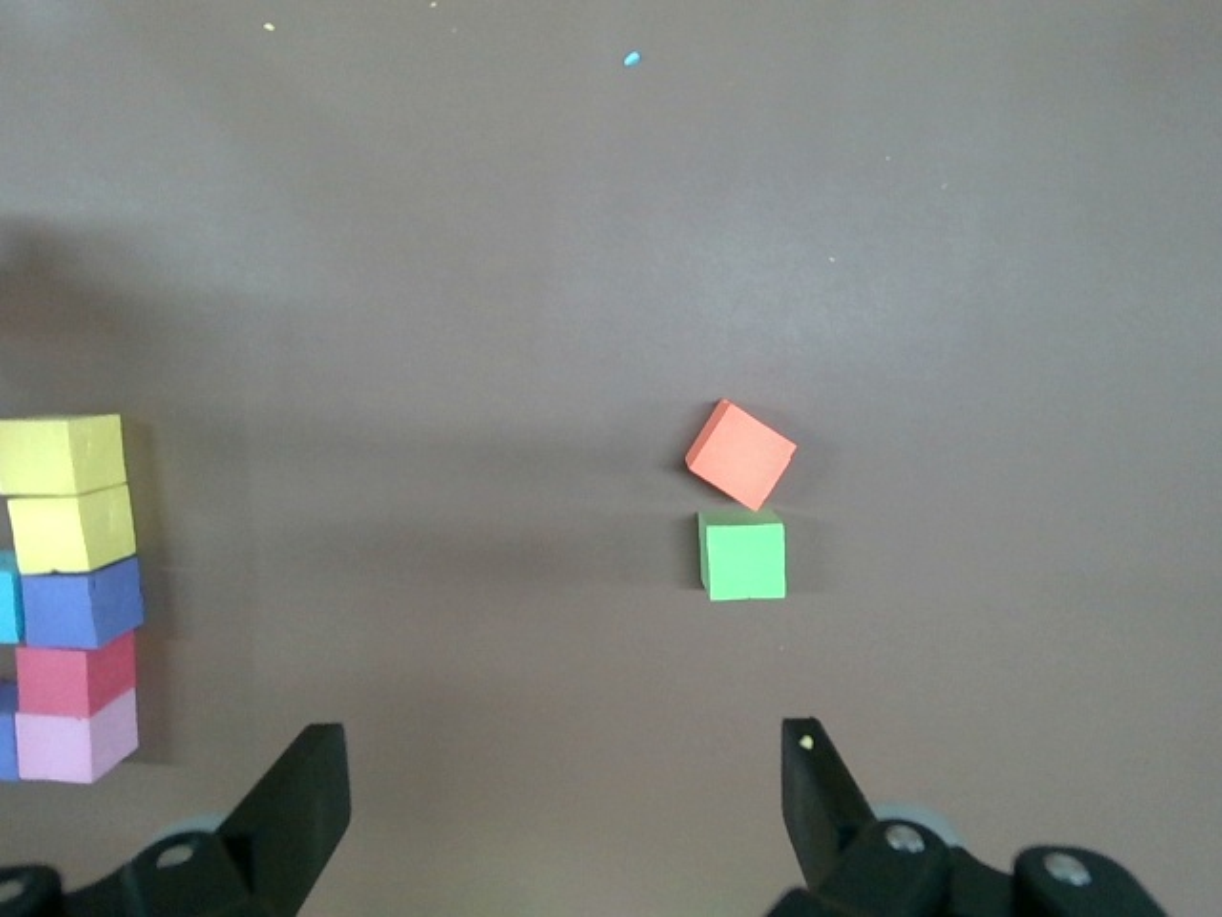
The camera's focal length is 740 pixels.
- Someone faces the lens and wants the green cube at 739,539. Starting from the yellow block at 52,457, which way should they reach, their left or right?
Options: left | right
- left
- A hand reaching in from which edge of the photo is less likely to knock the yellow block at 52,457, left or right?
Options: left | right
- right
